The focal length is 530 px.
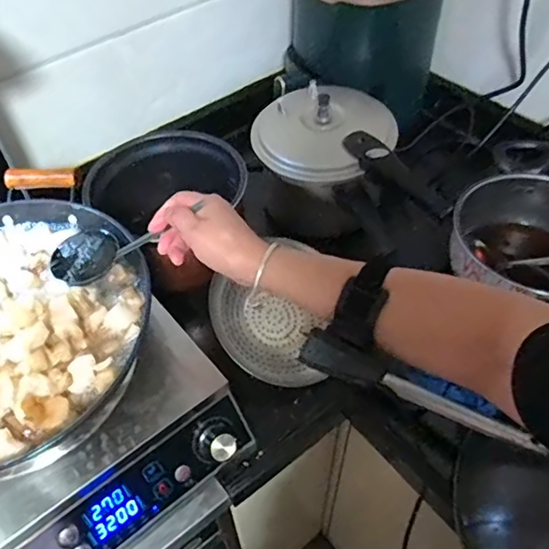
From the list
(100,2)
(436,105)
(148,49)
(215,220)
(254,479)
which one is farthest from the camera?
(436,105)

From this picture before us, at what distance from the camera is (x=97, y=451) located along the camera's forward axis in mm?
535

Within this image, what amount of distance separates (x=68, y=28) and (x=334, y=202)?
47.4 centimetres

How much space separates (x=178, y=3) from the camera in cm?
84.8

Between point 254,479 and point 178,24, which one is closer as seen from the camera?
point 254,479

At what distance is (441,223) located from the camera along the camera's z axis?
74.2 cm

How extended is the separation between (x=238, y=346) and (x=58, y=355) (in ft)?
0.846

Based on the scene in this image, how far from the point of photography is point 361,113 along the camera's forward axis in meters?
0.829

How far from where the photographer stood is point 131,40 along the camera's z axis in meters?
0.837

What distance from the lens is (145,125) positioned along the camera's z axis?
3.140 ft

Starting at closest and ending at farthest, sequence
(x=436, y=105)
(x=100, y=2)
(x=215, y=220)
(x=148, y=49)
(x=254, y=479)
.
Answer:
(x=215, y=220)
(x=254, y=479)
(x=100, y=2)
(x=148, y=49)
(x=436, y=105)

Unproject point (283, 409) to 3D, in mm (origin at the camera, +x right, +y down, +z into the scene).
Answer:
(10, 181, 718)

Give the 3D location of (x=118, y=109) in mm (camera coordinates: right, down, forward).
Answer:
(-273, -288, 898)

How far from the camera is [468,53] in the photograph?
989 mm

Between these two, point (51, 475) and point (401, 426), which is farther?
point (401, 426)

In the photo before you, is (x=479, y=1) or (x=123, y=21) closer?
(x=123, y=21)

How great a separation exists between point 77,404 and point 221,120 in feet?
2.539

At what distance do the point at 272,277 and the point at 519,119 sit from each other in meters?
0.730

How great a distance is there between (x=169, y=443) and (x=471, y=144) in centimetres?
80.7

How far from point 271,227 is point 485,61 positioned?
484 mm

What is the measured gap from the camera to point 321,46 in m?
0.926

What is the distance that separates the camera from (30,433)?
0.490m

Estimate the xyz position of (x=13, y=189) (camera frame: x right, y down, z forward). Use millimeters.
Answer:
(-340, -111, 662)
